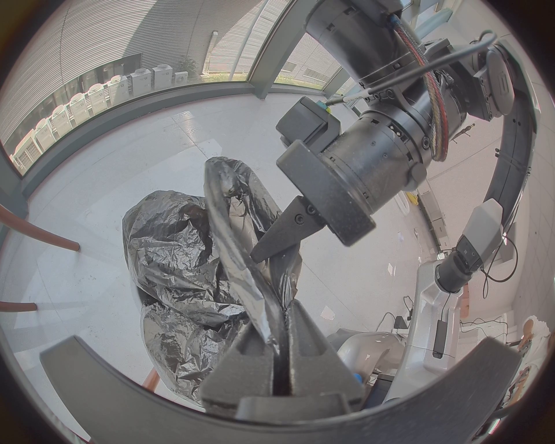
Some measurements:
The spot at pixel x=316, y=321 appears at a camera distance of 531 mm.
